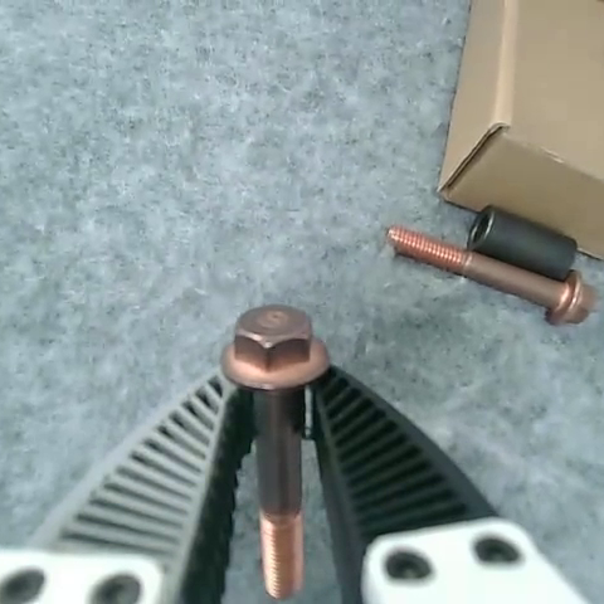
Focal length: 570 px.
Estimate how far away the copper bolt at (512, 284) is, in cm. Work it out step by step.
True size ≈ 6.0 cm
Opposite edges: (415, 260), (593, 305)
Size in pixels = √((593 − 415)² + (305 − 260)²) = 184 px
Distance from the camera = focal length × true size / size in pixels = 570 × 6.0 / 184 = 18.6 cm
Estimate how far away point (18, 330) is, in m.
0.157
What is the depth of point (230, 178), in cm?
18.8
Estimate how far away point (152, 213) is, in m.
0.177
